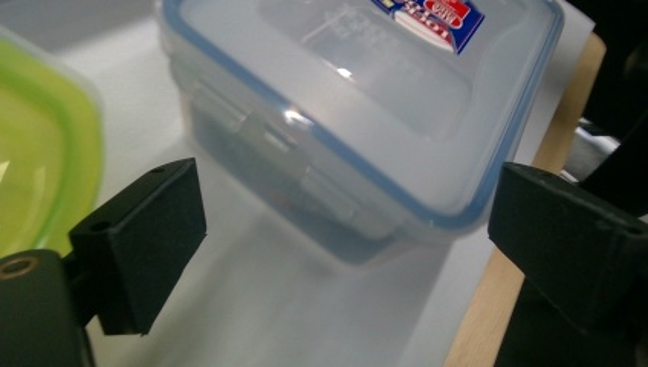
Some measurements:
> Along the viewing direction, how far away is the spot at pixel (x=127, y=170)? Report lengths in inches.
It's 5.6in away.
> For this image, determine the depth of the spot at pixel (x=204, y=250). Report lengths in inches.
Depth: 5.3in.
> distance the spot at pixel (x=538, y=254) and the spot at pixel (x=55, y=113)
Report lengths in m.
Roughly 0.187m.
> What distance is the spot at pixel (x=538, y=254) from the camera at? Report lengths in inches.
About 3.0in from the camera.
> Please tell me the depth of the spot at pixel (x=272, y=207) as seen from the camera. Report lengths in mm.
Its depth is about 152mm.
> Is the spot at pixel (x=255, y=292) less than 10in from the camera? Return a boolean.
True
